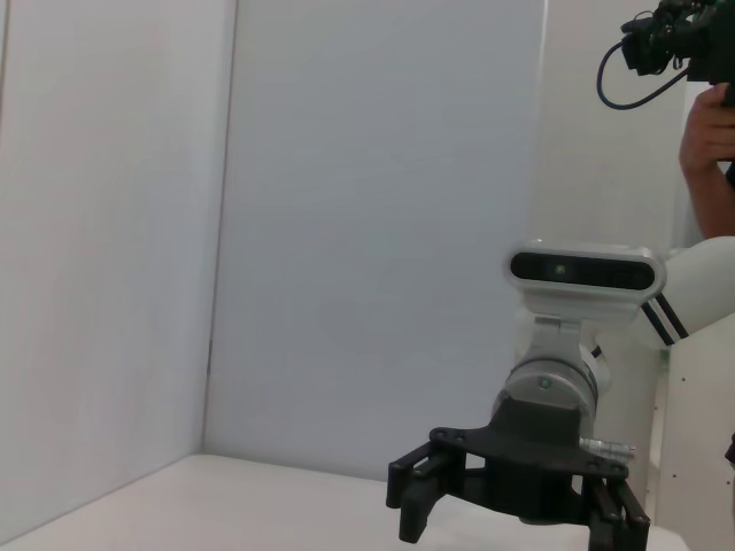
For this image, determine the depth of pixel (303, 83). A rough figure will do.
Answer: 0.85 metres
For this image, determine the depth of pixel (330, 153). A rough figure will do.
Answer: 0.85 metres
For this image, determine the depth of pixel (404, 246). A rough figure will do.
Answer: 0.83 metres
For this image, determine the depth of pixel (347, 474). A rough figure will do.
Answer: 0.85 metres
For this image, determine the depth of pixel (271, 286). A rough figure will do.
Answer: 0.87 metres
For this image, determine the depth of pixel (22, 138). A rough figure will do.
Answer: 0.56 metres
